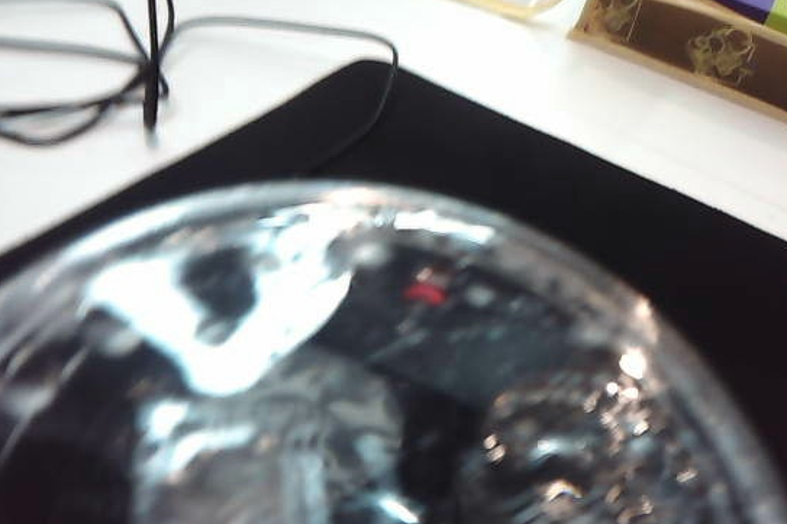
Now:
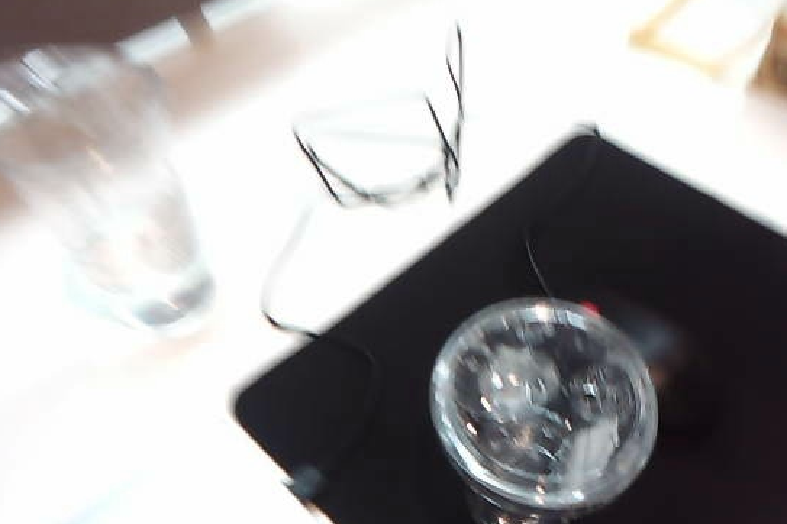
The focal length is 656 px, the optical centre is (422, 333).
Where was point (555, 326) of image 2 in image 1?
[412, 251]
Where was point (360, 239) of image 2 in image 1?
out of view
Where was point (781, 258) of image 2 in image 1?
[676, 229]
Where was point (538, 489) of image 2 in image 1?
out of view
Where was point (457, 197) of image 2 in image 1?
[166, 132]
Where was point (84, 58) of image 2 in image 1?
out of view
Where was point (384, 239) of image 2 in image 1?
[6, 192]
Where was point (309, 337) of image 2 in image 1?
out of view
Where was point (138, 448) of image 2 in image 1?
out of view
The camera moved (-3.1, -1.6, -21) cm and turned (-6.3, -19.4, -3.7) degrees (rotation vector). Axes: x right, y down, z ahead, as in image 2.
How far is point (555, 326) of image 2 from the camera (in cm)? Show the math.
In image 1: (412, 251)
Lens distortion: small
Corrected for the turn = (412, 251) rotated by (6.3, 19.4, 3.7) degrees = (653, 176)
Disparity in y = 176 − 326 = -150 px
Pixels from centre = 176 − 333 = -157 px
Depth = (focal length × move down − pixels from centre × move ahead) / disparity = (656 × (-1.6) − (-157) × (-21)) / (-150) = (-1049.6 − 3297) / (-150) = -4346.6 / (-150) = 29.0 cm
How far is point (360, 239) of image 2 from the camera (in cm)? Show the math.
In image 1: out of view, so can't triangulate
Depth ≈ 47.1 cm
